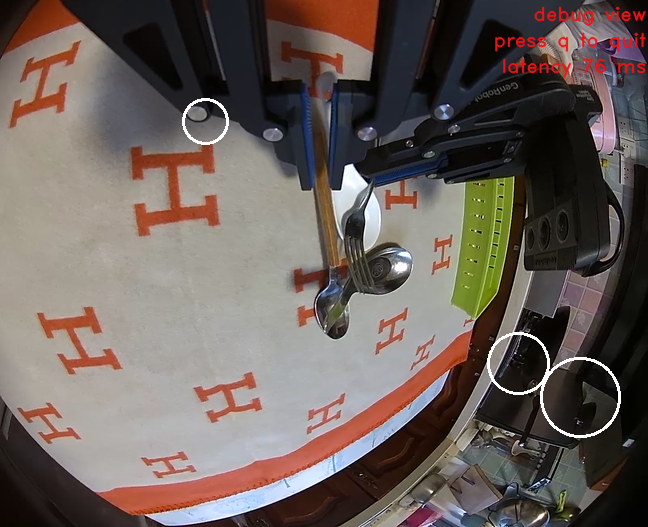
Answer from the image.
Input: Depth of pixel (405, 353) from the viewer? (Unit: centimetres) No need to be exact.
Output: 28
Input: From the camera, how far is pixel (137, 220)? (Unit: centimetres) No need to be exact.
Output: 10
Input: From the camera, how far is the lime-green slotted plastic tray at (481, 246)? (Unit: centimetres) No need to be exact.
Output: 28
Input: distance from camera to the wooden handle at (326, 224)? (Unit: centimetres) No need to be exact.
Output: 16
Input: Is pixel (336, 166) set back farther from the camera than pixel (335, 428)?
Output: Nope.
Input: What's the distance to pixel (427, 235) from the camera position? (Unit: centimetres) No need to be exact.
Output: 24
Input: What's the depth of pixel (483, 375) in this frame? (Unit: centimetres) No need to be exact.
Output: 49
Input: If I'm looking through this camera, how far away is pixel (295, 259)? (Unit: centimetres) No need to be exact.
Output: 16
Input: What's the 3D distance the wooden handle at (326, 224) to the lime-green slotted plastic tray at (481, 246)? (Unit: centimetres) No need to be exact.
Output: 24
